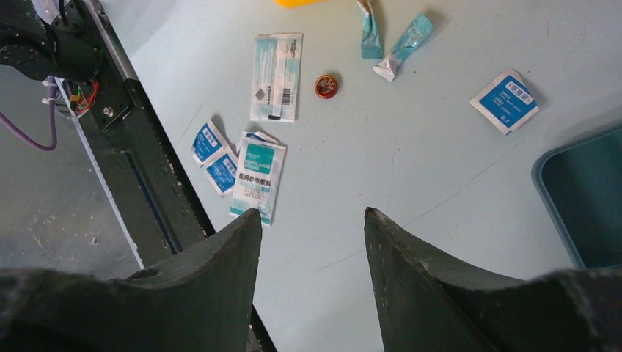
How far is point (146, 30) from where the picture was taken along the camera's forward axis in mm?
440

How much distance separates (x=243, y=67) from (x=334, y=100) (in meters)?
0.128

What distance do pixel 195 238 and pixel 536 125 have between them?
414mm

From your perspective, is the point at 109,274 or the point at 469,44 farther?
the point at 109,274

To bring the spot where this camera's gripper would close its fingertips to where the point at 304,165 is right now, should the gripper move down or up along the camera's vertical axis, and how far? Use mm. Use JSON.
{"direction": "up", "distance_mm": 31}

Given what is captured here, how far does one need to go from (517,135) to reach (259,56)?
29.4cm

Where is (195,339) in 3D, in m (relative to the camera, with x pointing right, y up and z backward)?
(-0.025, -0.035, -0.067)

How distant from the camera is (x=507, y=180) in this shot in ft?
1.002

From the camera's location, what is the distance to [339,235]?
36.3cm

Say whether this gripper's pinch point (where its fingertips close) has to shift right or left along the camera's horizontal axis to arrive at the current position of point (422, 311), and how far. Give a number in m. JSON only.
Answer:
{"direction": "right", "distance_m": 0.025}

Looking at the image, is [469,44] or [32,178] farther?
[32,178]

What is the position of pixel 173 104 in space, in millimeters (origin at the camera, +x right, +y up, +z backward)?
(-192, 100, -430)

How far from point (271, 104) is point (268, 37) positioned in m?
0.080

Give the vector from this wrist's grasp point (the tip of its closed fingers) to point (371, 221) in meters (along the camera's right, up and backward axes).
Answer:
(0.024, -0.001, 0.019)

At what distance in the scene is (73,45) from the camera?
16.41 inches

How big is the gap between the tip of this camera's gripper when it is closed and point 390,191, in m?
0.210

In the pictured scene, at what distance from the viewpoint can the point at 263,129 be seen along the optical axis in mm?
388

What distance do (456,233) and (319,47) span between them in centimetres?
25.2

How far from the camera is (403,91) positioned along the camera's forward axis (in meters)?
0.333

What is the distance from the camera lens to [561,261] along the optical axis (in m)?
0.294

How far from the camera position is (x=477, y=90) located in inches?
12.22

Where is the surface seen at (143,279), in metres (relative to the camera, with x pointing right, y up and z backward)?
(-0.035, -0.021, -0.065)

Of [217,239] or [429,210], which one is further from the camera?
[429,210]

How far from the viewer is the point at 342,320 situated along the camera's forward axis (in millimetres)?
367

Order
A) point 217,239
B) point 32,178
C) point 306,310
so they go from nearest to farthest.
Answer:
point 217,239, point 306,310, point 32,178

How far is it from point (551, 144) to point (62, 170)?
663 millimetres

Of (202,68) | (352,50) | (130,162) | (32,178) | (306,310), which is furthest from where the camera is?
(32,178)
